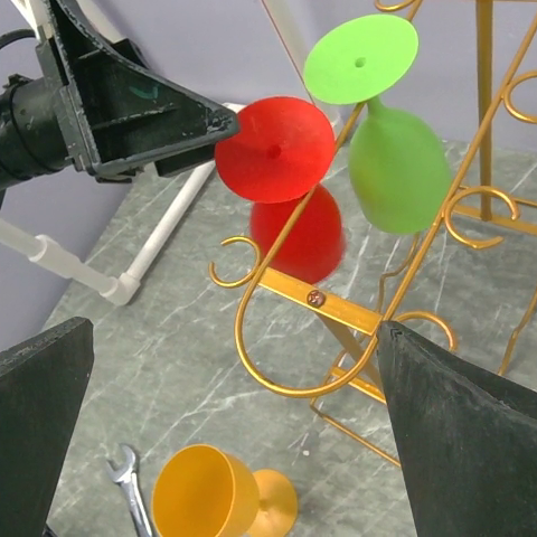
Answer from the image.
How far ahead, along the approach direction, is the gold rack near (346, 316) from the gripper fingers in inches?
about 2.2 in
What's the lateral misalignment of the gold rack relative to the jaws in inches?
right 2.1 in
